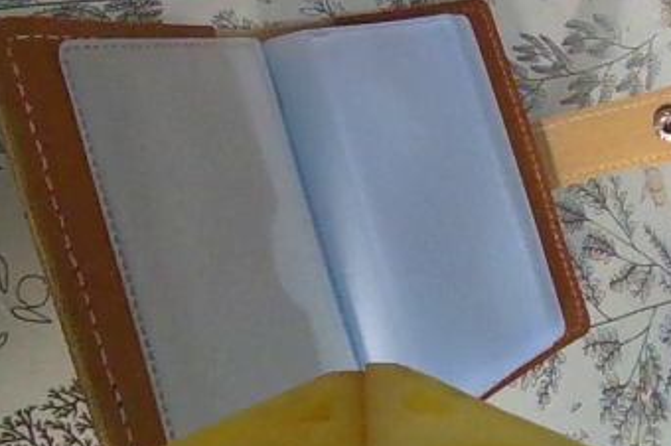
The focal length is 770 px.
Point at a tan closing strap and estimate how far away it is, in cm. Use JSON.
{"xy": [668, 125], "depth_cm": 22.0}
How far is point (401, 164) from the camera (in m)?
0.189
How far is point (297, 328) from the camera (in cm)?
15.6
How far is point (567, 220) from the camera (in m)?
0.240
